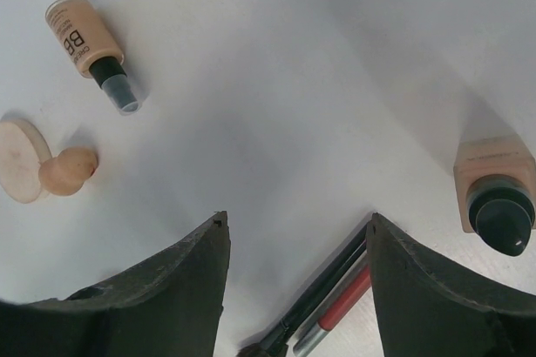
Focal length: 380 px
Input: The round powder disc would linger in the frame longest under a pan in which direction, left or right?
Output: Left.
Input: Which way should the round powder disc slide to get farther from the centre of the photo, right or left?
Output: Left.
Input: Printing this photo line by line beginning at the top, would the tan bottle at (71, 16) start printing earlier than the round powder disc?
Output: Yes.
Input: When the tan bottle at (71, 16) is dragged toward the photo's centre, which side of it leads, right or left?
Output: Right.
